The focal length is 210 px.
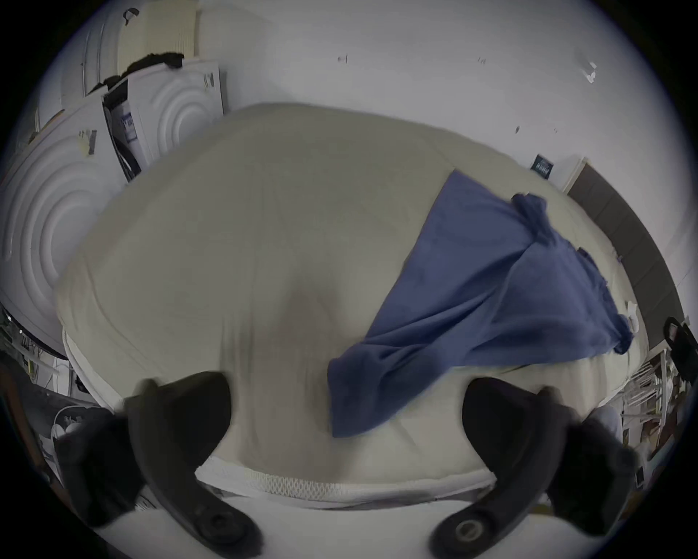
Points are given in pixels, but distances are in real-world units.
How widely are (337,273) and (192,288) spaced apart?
14.8 centimetres

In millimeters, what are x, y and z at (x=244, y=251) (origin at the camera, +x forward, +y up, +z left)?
(198, 31, 110)

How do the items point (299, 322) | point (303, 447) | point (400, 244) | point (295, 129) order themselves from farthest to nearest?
point (295, 129), point (400, 244), point (299, 322), point (303, 447)

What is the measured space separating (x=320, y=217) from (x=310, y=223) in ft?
0.050

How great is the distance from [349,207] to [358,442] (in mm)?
248

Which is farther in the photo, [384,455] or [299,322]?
[299,322]

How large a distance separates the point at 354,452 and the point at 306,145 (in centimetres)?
48.4

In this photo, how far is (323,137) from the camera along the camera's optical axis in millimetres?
403

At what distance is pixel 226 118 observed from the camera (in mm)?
530

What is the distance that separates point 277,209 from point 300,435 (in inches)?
9.39

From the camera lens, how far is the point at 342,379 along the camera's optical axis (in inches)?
5.43

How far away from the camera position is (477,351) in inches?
6.16

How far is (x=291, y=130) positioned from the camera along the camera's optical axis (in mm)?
427

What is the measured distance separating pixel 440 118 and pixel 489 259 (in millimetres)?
980

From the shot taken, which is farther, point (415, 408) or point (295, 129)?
point (295, 129)

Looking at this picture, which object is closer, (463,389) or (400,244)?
(463,389)

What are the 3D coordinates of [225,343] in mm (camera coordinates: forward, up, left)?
(144, -51, 101)

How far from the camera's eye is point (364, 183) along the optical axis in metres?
0.294

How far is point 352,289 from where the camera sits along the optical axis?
0.186 metres

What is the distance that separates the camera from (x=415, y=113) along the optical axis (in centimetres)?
75.9

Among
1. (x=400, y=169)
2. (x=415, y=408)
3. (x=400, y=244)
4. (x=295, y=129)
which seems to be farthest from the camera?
(x=295, y=129)

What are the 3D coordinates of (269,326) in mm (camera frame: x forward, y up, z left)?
(158, -38, 65)

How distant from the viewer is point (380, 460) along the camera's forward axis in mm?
108
